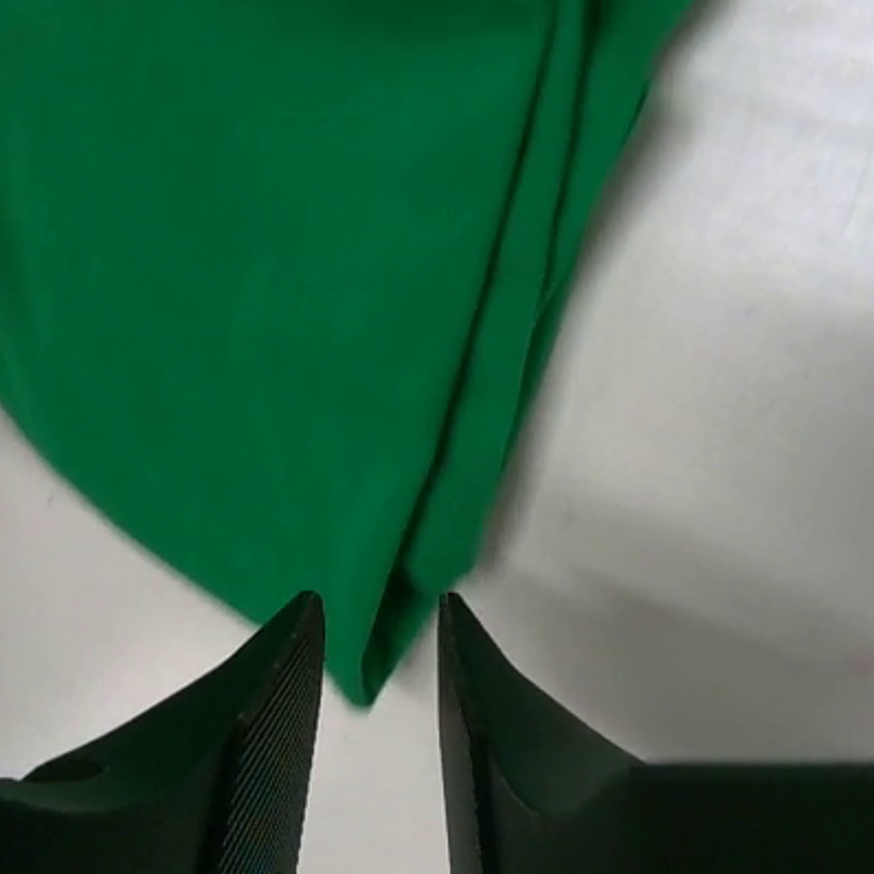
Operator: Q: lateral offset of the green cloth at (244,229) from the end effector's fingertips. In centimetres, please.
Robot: Estimate: 3.1 cm left.
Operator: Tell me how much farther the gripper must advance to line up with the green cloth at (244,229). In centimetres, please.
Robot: Around 8.5 cm forward.
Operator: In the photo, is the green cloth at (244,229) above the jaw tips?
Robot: Yes.
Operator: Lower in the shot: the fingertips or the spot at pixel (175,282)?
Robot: In the shot, the fingertips appear lower than the spot at pixel (175,282).
